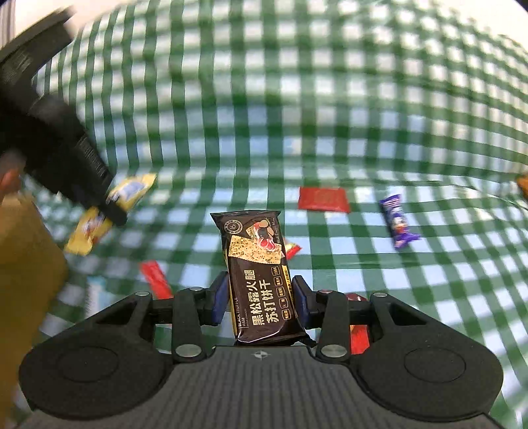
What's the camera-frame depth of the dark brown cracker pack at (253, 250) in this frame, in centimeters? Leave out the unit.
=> 14.8
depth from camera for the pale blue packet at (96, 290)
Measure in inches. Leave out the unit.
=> 10.1
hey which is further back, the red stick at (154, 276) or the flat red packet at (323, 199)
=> flat red packet
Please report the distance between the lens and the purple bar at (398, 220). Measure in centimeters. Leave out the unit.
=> 32.1
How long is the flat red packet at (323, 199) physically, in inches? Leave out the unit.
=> 3.1
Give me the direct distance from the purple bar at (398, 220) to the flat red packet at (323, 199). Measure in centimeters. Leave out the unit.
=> 12.2
